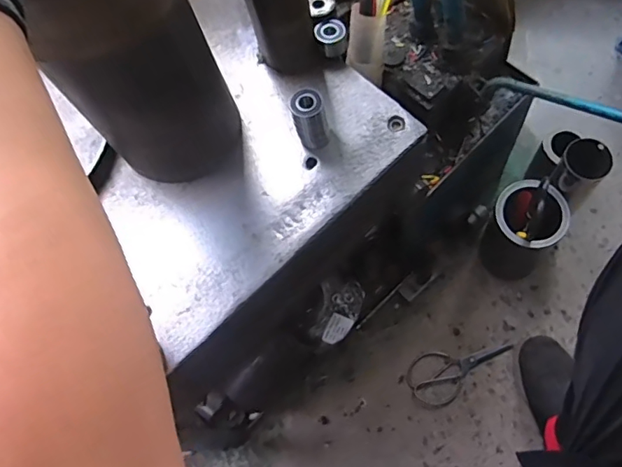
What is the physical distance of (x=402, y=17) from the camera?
0.723m

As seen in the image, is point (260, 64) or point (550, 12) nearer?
point (260, 64)

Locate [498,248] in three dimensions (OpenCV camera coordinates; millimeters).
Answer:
(362, 28, 921)

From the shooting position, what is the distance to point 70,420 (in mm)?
190

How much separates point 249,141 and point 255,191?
64 millimetres

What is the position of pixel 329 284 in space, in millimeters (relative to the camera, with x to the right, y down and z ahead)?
(34, 86, 835)

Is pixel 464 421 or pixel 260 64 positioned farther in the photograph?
pixel 464 421

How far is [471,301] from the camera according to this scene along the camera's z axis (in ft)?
2.992

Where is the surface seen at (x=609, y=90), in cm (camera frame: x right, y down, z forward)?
(69.4, -33.4, 110.2)

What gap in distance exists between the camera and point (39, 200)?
23.2 cm

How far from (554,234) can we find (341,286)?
1.174 ft

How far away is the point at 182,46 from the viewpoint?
45.4 centimetres

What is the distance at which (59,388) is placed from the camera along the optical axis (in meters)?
0.193

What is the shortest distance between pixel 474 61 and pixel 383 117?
220mm

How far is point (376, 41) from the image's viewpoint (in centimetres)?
64.0

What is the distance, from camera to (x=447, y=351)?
0.878 m

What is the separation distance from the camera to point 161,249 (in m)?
0.532

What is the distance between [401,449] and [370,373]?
0.461ft

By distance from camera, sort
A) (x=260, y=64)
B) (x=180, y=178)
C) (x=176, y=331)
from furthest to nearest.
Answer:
(x=260, y=64) > (x=180, y=178) > (x=176, y=331)

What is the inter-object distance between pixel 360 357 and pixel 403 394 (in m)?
0.100

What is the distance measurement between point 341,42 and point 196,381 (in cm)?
53.3

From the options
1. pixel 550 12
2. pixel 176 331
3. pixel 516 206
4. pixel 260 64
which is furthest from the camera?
pixel 550 12

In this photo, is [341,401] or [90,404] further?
[341,401]
